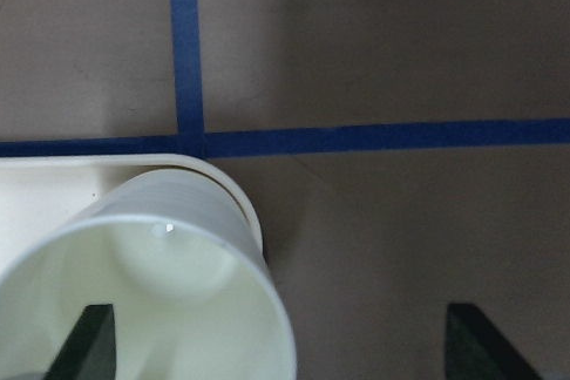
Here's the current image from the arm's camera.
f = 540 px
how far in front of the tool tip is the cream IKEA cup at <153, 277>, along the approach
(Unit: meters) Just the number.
0.05
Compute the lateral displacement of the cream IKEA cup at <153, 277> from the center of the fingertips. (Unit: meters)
0.05 left
